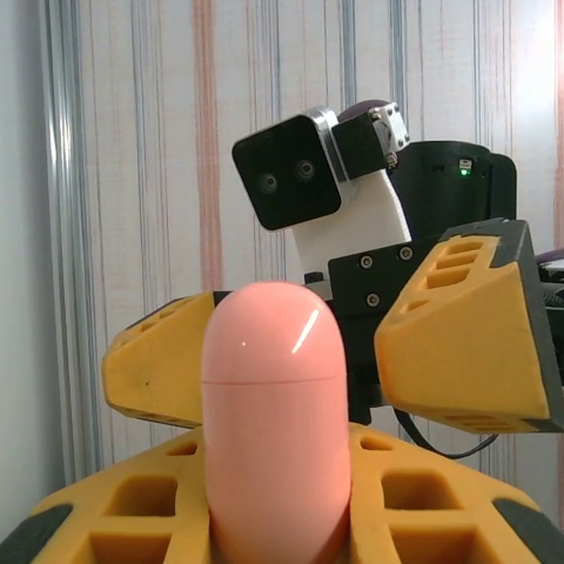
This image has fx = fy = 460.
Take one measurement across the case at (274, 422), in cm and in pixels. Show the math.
Real size: about 2.1 cm
Edge pixels: (202, 425), (348, 420)
Size in pixels = sqrt((348 - 202)^2 + (425 - 420)^2) = 146 px
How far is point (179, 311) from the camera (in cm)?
18.8
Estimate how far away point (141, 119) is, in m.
0.755
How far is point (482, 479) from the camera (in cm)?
6.9
